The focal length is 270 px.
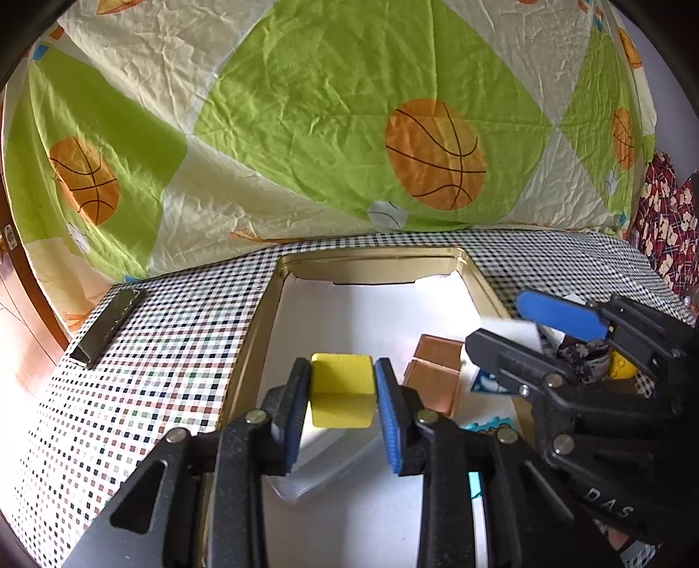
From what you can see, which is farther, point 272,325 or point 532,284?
point 532,284

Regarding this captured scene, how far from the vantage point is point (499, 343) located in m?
0.10

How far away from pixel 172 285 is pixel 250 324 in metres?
0.24

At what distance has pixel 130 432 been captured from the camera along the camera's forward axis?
0.518 ft

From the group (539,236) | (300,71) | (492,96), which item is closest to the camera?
(300,71)

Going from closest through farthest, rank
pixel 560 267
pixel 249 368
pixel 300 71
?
pixel 249 368, pixel 300 71, pixel 560 267

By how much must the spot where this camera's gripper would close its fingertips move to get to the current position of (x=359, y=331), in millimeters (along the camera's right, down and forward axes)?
(16, -5, 108)

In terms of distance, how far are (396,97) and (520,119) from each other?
0.20m

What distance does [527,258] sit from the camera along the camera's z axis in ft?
1.08

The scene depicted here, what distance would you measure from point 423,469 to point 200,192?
374 mm

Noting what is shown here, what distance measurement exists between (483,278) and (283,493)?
0.22m

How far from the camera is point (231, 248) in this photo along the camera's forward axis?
366 millimetres

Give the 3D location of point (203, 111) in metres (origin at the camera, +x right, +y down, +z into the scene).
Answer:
(-0.164, -0.222, 0.227)

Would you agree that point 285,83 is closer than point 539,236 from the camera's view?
Yes

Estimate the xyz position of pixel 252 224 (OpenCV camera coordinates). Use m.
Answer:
(-0.125, -0.104, 0.350)

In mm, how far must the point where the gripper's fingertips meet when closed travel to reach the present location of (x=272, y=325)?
124

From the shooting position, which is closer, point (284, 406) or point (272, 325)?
point (284, 406)

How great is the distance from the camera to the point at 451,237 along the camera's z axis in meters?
0.39

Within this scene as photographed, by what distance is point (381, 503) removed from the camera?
0.395ft

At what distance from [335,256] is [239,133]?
0.632ft

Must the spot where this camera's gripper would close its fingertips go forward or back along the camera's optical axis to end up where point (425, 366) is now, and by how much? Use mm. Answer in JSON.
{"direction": "forward", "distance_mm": 51}

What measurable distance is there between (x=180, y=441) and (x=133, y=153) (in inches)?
14.64

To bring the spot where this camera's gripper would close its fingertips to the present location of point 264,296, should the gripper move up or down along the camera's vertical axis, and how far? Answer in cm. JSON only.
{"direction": "up", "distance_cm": 3.7}

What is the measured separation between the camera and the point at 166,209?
300 mm

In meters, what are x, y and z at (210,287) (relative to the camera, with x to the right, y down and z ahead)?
(-0.175, -0.015, 0.327)

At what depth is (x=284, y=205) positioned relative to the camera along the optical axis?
1.123ft

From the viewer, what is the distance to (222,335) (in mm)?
254
